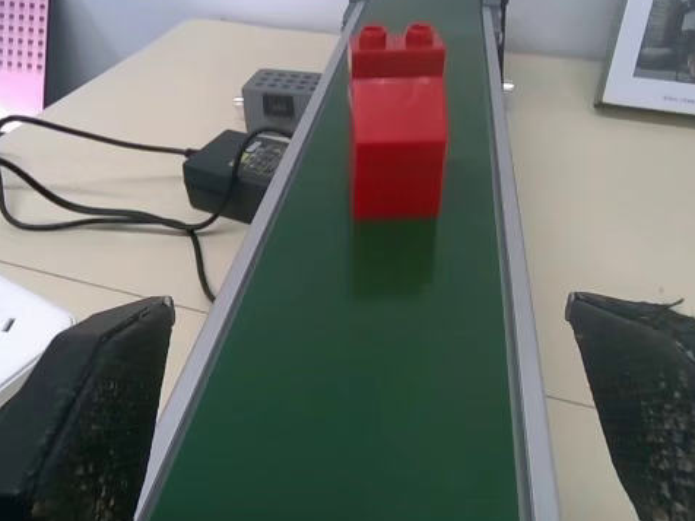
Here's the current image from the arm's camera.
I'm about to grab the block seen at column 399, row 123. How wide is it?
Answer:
About 32mm
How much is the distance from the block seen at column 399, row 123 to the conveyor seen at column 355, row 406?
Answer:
About 96mm
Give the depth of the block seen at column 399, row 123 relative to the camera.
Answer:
About 193mm
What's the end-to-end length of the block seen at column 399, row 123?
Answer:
About 64mm
